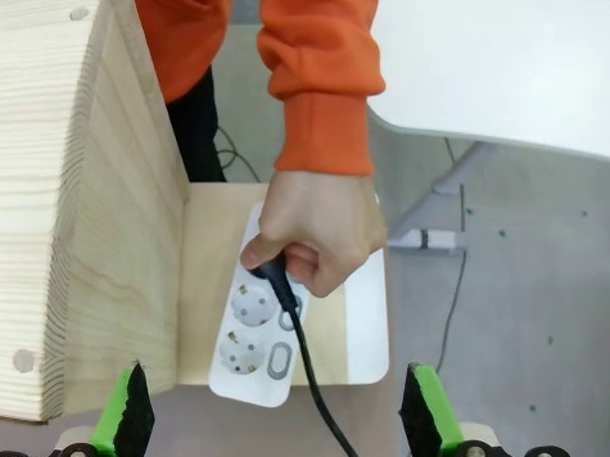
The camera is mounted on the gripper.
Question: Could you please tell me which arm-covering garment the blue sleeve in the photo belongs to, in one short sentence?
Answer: The sleeve is actually orange, and it looks like part of a sweatshirt.

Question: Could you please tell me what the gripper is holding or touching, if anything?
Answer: The gripper doesn't appear to be holding or touching anything.

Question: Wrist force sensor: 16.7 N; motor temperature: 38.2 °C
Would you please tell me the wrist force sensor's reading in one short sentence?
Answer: The wrist force sensor reads 16.7 N.

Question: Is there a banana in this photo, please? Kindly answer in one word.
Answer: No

Question: Which is nearer to the camera, would you say: the power strip at (263, 330) or point (542, 403)?
Answer: power strip at (263, 330)

